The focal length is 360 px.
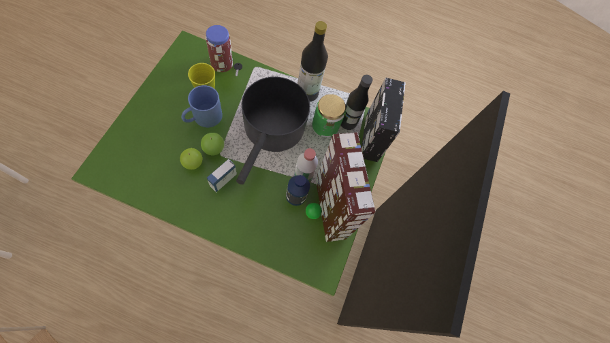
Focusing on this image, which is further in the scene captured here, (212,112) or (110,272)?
(110,272)

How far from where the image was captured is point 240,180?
2.991 ft

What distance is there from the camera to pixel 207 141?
1031 millimetres

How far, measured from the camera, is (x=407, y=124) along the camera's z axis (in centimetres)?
223.2

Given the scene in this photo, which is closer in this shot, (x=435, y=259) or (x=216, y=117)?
(x=435, y=259)

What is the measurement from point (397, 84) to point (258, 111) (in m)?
0.44

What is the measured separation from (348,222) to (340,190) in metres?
0.08

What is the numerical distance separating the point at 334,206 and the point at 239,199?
0.31m

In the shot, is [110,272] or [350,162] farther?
[110,272]

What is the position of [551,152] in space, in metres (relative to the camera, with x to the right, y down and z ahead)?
(1.573, -0.124, 2.277)

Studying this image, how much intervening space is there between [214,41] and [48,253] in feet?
4.62

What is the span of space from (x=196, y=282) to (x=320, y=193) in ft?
3.39

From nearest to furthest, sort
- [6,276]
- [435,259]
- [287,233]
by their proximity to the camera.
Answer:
[435,259] → [287,233] → [6,276]

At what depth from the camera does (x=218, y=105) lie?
106.2cm

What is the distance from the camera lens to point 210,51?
1.11 meters

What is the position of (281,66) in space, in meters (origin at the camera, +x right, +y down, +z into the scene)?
(-0.151, -0.675, 2.293)

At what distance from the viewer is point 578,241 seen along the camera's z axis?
2.06 metres

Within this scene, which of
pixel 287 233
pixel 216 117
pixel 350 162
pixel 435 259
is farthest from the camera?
pixel 216 117

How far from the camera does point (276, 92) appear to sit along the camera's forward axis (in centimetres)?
114.7

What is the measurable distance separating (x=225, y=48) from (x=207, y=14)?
4.935 ft

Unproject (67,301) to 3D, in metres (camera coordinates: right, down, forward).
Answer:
(-1.100, 0.601, 1.656)

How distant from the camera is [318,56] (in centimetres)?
100.2

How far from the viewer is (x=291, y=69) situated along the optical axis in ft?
7.53
